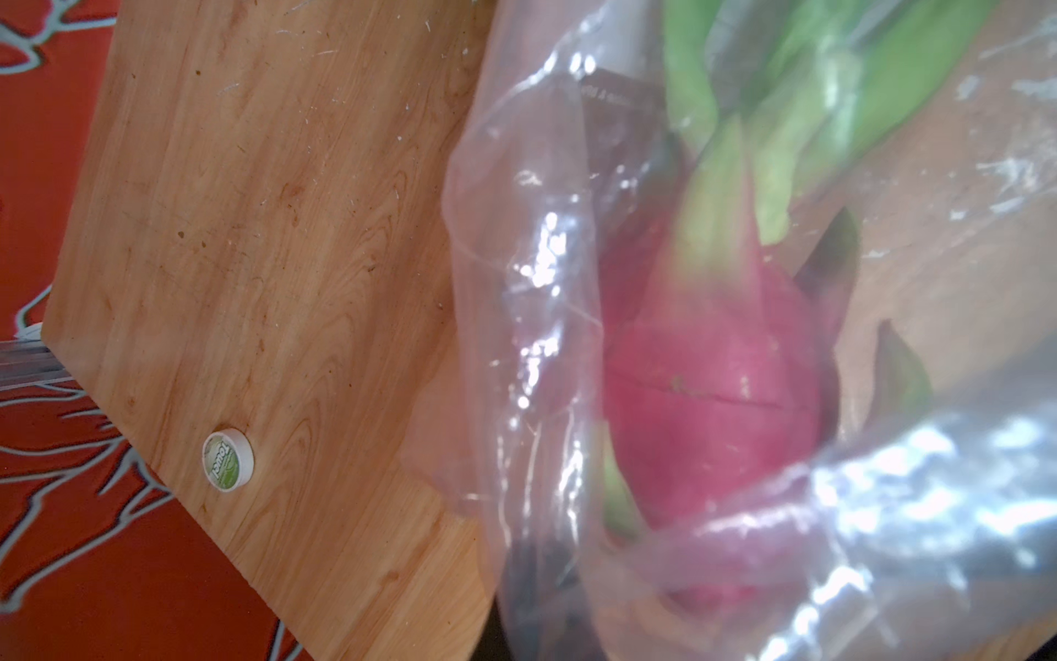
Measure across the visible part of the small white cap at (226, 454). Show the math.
Physical span: about 4.5 cm
Edges: (221, 431), (235, 488)
Span in pixels = sqrt((235 - 221)^2 + (488 - 431)^2) = 59 px
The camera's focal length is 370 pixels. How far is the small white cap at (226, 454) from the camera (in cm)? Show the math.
Depth = focal length * physical span / span in pixels = 370 * 4.5 / 59 = 28.2 cm
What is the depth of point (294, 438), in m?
0.287
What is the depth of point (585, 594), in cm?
6.8
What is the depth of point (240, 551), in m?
0.315
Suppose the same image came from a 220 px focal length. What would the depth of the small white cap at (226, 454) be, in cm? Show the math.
Depth = focal length * physical span / span in pixels = 220 * 4.5 / 59 = 16.8 cm
